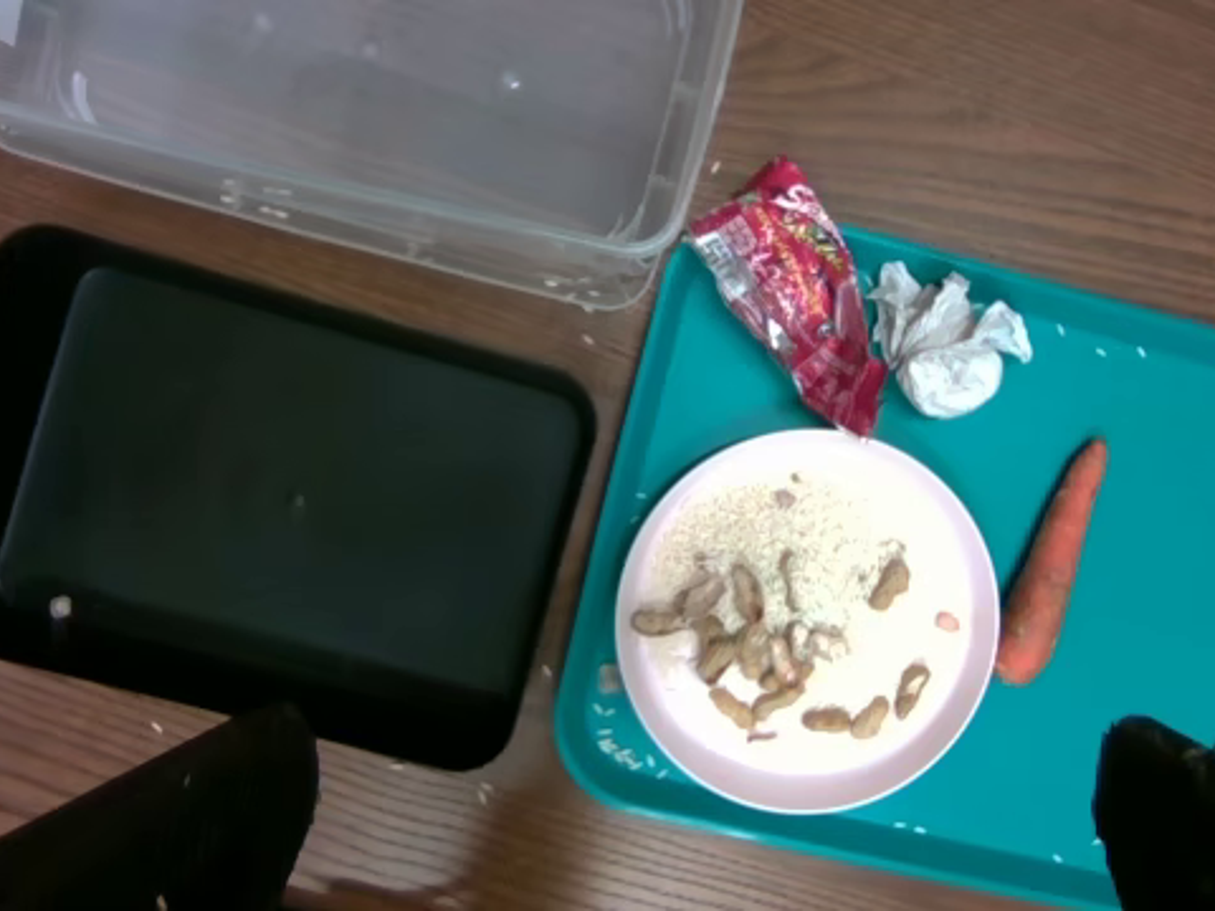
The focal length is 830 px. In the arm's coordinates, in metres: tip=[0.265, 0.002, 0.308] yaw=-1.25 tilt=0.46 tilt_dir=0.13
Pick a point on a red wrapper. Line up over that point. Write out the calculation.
Red wrapper: pixel (770, 249)
Spot straight below the gripper: (646, 528)
Gap right in the picture ≈ 0.057 m
Gap up in the picture ≈ 0.131 m
Picture right, in the arm's axes = (cos(yaw), sin(yaw)) = (cos(-1.25), sin(-1.25)) = (0.315, -0.949)
Picture up, in the arm's axes = (-sin(yaw), cos(yaw)) = (0.949, 0.315)
Move = gap right * picture right + gap up * picture up = 0.057 * (0.315, -0.949) + 0.131 * (0.949, 0.315) = (0.142, -0.013) m
Target = tip + move = (0.265, 0.002) + (0.142, -0.013) = (0.407, -0.011) m
Length of the move = sqrt(0.142^2 + (-0.013)^2) = 0.143 m
Lined up to begin with (within 0.02 m)? 0.143 >= 0.02, so no
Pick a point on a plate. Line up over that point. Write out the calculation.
Plate: pixel (849, 773)
Spot straight below the gripper: (646, 528)
Gap right in the picture ≈ 0.103 m
Gap up in the picture ≈ -0.123 m
Picture right, in the arm's axes = (cos(yaw), sin(yaw)) = (cos(-1.25), sin(-1.25)) = (0.315, -0.949)
Picture up, in the arm's axes = (-sin(yaw), cos(yaw)) = (0.949, 0.315)
Move = gap right * picture right + gap up * picture up = 0.103 * (0.315, -0.949) + (-0.123) * (0.949, 0.315) = (-0.084, -0.136) m
Target = tip + move = (0.265, 0.002) + (-0.084, -0.136) = (0.181, -0.134) m
Length of the move = sqrt((-0.084)^2 + (-0.136)^2) = 0.160 m
Lined up to begin with (within 0.02 m)? 0.160 >= 0.02, so no
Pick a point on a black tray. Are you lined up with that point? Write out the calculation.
Black tray: pixel (241, 466)
Spot straight below the gripper: (646, 528)
Gap right in the picture ≈ -0.195 m
Gap up in the picture ≈ 0.027 m
Picture right, in the arm's axes = (cos(yaw), sin(yaw)) = (cos(-1.25), sin(-1.25)) = (0.315, -0.949)
Picture up, in the arm's axes = (-sin(yaw), cos(yaw)) = (0.949, 0.315)
Move = gap right * picture right + gap up * picture up = -0.195 * (0.315, -0.949) + 0.027 * (0.949, 0.315) = (-0.036, 0.194) m
Target = tip + move = (0.265, 0.002) + (-0.036, 0.194) = (0.229, 0.196) m
Length of the move = sqrt((-0.036)^2 + 0.194^2) = 0.197 m
Lined up (within 0.02 m)? 0.197 >= 0.02, so no
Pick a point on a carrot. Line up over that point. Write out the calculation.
Carrot: pixel (1041, 593)
Spot straight below the gripper: (646, 528)
Gap right in the picture ≈ 0.192 m
Gap up in the picture ≈ -0.031 m
Picture right, in the arm's axes = (cos(yaw), sin(yaw)) = (cos(-1.25), sin(-1.25)) = (0.315, -0.949)
Picture up, in the arm's axes = (-sin(yaw), cos(yaw)) = (0.949, 0.315)
Move = gap right * picture right + gap up * picture up = 0.192 * (0.315, -0.949) + (-0.031) * (0.949, 0.315) = (0.031, -0.192) m
Target = tip + move = (0.265, 0.002) + (0.031, -0.192) = (0.296, -0.190) m
Length of the move = sqrt(0.031^2 + (-0.192)^2) = 0.194 m
Lined up to begin with (within 0.02 m)? 0.194 >= 0.02, so no
